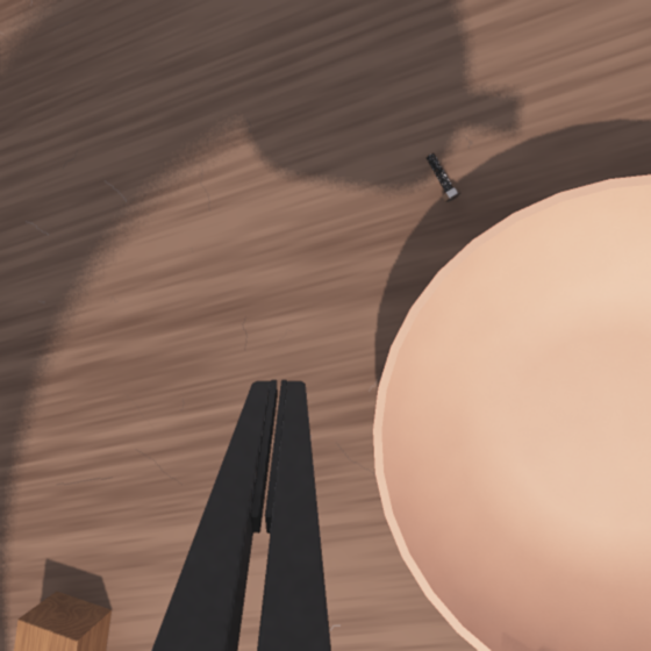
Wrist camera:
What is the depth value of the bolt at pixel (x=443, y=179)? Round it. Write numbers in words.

eight inches

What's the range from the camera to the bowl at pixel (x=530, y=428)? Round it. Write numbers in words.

eight inches

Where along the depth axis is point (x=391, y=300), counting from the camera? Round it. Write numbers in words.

eight inches

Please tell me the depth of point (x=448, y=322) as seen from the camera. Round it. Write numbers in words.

seven inches

